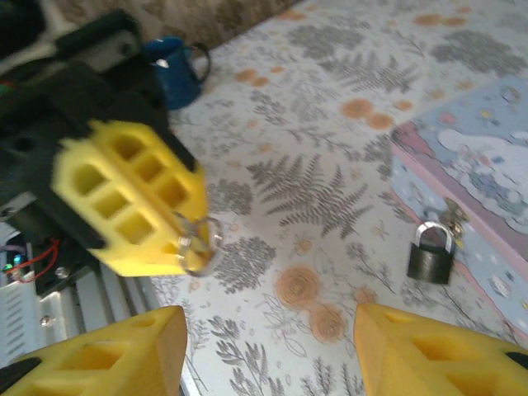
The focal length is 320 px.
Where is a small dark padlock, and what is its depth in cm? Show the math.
Pixel: (431, 259)
Edge pixels: (426, 281), (438, 222)
Apparent size = √((438 - 426)² + (281 - 222)²) = 60 px
Physical size ≈ 4.7 cm
Depth = focal length · physical size / apparent size = 320 · 4.7 / 60 = 25.1 cm
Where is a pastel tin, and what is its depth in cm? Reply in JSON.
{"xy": [487, 157], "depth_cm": 23.2}
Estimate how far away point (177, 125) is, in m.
0.498
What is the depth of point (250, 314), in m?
0.281
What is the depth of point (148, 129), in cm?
12.3
